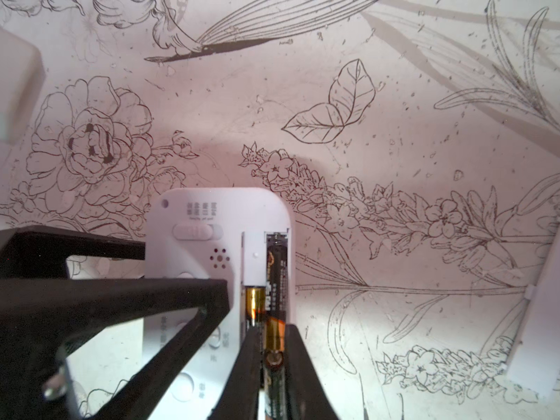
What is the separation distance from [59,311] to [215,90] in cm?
15.2

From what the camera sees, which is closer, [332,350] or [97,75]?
[332,350]

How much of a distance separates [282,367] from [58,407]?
0.075m

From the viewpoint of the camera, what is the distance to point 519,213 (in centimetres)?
14.6

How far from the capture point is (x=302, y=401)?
0.202 ft

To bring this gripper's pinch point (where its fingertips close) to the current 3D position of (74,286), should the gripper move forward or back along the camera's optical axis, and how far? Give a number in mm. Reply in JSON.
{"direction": "back", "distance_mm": 28}

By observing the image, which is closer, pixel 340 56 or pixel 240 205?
pixel 240 205

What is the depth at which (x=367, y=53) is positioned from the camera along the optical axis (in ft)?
0.520

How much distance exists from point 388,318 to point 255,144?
0.447 feet

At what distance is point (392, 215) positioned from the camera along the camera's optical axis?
0.503ft

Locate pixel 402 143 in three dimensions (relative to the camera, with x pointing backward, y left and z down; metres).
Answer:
(-0.154, -0.079, -0.040)

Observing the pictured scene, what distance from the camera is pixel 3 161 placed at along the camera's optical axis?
18.4cm

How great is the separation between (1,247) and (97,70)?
5.94 inches

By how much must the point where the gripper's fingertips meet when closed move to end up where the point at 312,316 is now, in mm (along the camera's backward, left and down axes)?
(-60, -24, 15)

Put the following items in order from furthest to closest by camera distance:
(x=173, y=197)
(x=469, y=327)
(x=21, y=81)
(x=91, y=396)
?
(x=91, y=396), (x=469, y=327), (x=173, y=197), (x=21, y=81)

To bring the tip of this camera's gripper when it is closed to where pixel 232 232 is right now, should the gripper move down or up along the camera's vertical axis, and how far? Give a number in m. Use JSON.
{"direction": "up", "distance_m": 0.039}

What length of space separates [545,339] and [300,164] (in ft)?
0.558

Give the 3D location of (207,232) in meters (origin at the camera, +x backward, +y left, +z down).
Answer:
(-0.116, 0.036, 0.010)

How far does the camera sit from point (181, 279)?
9.4 centimetres

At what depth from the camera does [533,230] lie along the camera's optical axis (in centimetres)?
14.5

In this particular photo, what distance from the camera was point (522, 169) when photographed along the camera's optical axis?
14.7 centimetres

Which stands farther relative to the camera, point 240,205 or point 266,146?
point 266,146

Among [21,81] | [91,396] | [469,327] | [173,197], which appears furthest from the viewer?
[91,396]

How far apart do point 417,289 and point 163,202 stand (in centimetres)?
15.6

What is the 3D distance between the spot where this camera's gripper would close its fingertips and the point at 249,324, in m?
0.022

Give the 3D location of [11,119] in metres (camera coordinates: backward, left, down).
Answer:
(-0.073, 0.088, -0.027)

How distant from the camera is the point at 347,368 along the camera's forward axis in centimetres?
15.3
